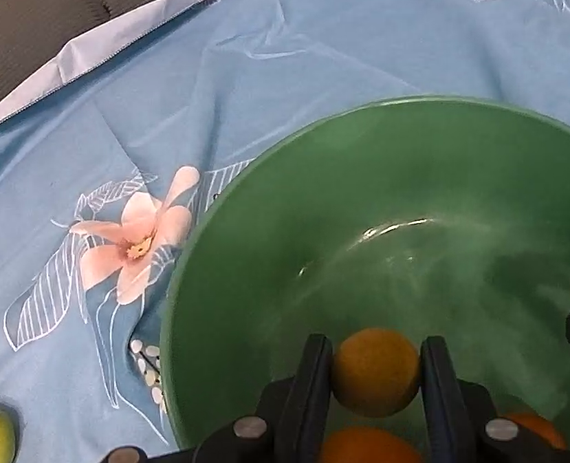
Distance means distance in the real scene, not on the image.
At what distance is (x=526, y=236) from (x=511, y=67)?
202 millimetres

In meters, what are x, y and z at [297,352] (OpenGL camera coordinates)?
(0.005, -0.058, -0.200)

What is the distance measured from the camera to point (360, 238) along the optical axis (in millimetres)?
223

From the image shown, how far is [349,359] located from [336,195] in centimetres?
11.7

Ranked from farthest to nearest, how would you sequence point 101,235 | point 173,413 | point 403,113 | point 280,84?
1. point 280,84
2. point 101,235
3. point 403,113
4. point 173,413

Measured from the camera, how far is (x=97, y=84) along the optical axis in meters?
0.461

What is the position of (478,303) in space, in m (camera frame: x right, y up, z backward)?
(0.097, -0.037, -0.195)

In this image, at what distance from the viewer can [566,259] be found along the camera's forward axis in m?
0.179

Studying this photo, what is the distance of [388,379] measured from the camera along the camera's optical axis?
101 mm

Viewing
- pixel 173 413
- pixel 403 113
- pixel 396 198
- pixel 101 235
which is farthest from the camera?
pixel 101 235

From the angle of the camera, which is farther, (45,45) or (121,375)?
(45,45)

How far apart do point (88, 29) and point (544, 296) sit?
1.830 feet

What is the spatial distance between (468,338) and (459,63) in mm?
254

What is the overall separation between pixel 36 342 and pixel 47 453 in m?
0.075

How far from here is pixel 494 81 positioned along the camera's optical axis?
30.0 centimetres

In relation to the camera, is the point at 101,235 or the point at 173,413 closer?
the point at 173,413

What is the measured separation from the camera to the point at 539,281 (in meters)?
0.185

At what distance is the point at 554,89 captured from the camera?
289 mm

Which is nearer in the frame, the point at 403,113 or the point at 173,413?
the point at 173,413

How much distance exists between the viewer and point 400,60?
34.9cm

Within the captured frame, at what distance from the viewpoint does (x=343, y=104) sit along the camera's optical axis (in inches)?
12.70

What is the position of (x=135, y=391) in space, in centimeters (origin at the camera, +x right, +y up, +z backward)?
(-8.5, -8.5, -21.0)

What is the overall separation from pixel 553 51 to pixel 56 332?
0.487 metres
